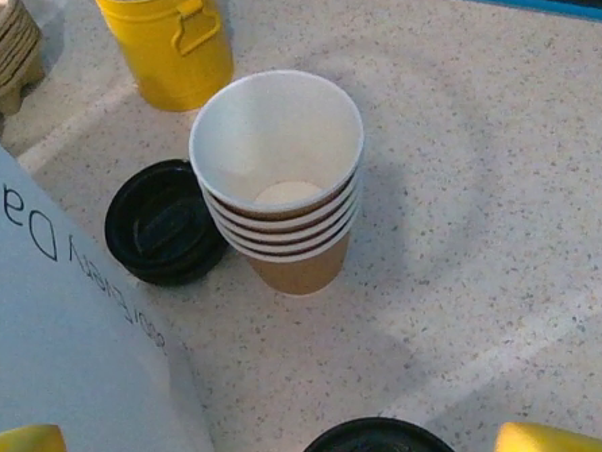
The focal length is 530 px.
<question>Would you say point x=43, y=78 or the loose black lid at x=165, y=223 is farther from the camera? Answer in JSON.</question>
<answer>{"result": "point x=43, y=78"}</answer>
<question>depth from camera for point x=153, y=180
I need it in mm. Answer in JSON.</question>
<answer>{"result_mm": 391}</answer>
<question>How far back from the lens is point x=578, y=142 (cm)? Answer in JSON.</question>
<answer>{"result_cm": 41.6}</answer>
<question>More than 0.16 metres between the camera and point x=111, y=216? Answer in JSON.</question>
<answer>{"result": true}</answer>
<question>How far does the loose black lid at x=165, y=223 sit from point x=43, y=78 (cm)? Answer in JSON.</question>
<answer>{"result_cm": 24.6}</answer>
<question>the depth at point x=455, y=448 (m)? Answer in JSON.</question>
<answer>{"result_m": 0.316}</answer>
